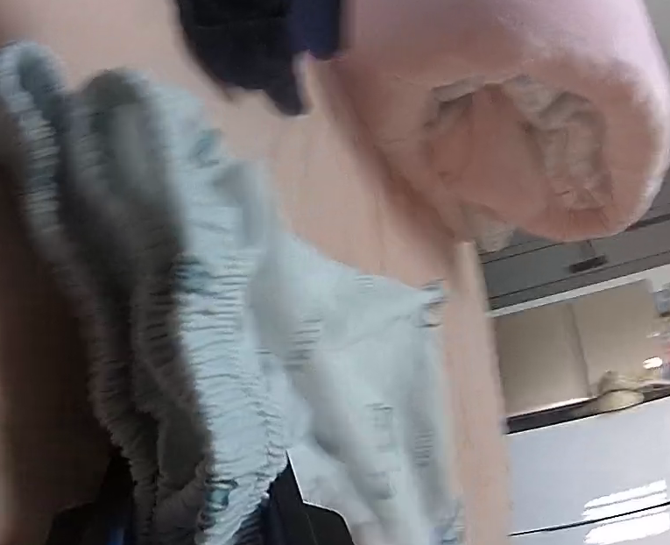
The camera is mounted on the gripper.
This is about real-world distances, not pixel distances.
Q: The spot at pixel (34, 118) and the spot at pixel (305, 184): distance?
A: roughly 205 mm
Q: Identify whichever of the spot at pixel (31, 144) and the spot at pixel (305, 184) lies farther from the camera.
A: the spot at pixel (305, 184)
Q: Could you estimate how far the spot at pixel (24, 275) is from the camera?
A: roughly 103 mm
Q: Where along the depth axis is the spot at pixel (34, 118), counting from the camera?
A: roughly 89 mm
Q: Where along the depth axis is the spot at pixel (6, 293), counting from the camera?
A: roughly 97 mm
Q: Find the distance between the spot at pixel (129, 222) and the camera.
A: roughly 91 mm
Q: depth of the spot at pixel (218, 247)
A: roughly 95 mm
